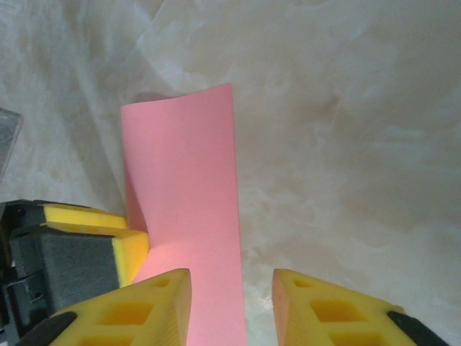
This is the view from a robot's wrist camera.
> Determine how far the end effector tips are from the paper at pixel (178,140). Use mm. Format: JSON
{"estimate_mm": 116}
